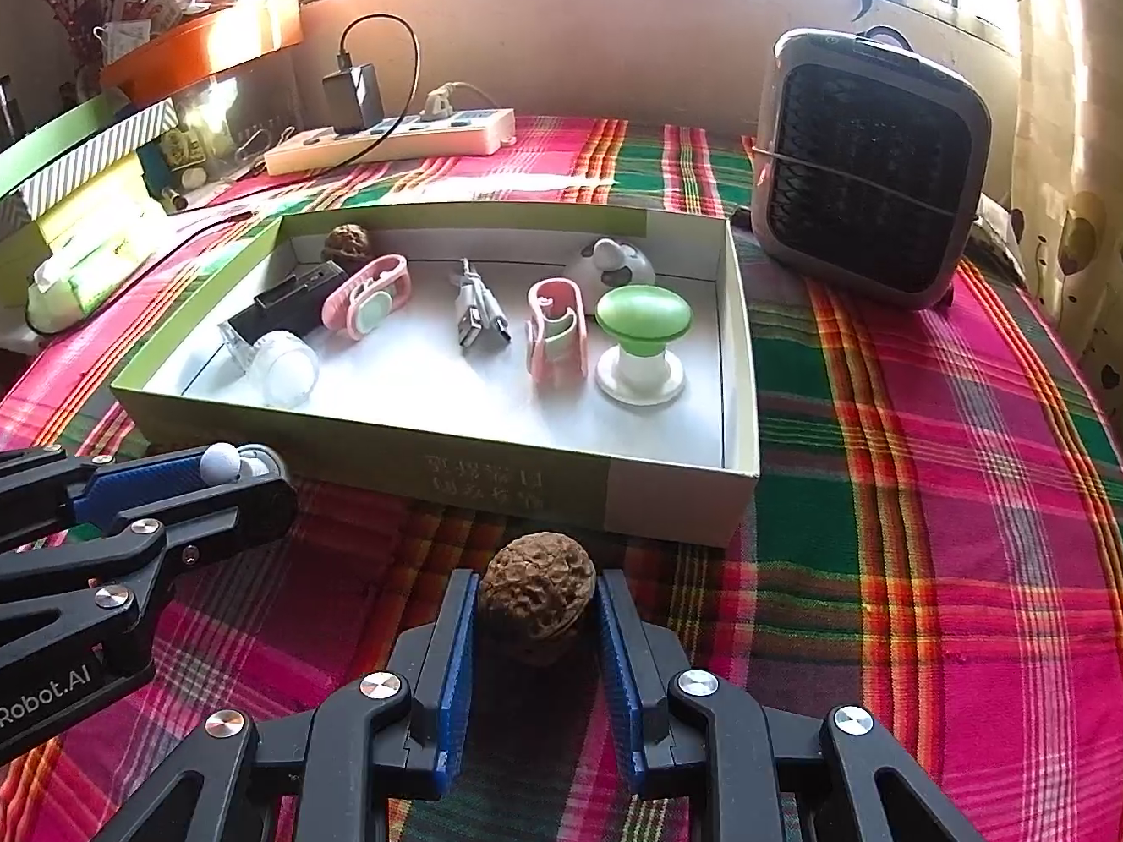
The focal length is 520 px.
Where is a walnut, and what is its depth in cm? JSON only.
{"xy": [537, 583], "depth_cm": 10.5}
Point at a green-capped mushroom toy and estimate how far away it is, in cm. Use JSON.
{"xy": [645, 316], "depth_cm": 16.5}
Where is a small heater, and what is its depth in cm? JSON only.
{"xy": [871, 141], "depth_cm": 16.4}
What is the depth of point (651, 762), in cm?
6.6
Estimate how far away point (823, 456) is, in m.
0.163
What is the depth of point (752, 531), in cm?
14.8
